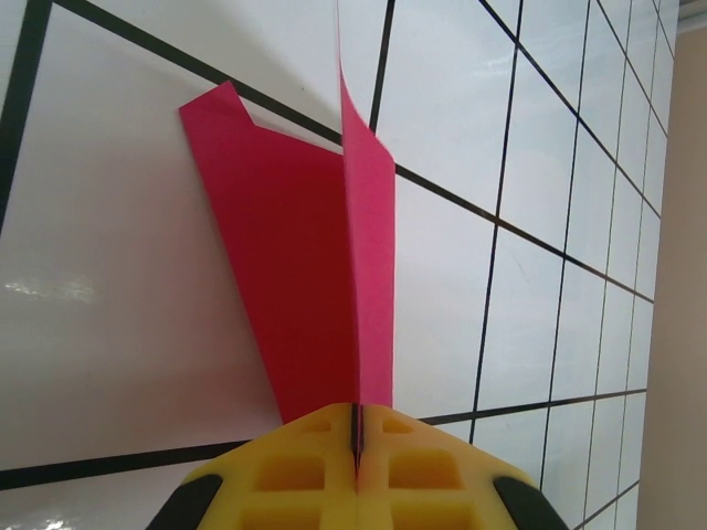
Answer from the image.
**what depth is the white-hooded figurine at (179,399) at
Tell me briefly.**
This photo doesn't show any white-hooded figurine.

